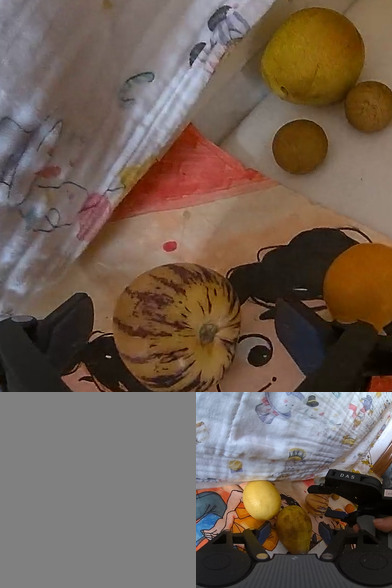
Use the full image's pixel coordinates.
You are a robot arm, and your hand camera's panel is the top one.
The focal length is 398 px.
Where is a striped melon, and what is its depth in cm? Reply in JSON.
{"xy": [179, 330], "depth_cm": 11.8}
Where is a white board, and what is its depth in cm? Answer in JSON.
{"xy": [391, 186], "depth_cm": 16.7}
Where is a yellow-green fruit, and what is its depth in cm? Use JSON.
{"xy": [311, 64], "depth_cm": 18.2}
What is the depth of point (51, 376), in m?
0.07
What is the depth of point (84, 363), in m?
0.19
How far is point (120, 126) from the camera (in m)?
0.17
